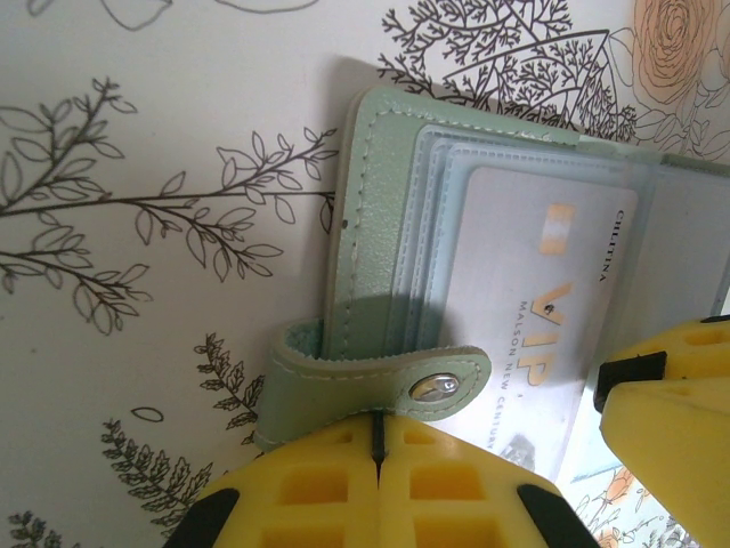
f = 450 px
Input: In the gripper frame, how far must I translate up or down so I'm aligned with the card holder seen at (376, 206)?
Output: Shift 4.9 centimetres up.
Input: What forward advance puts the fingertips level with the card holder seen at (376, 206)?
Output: 0.6 centimetres or so.
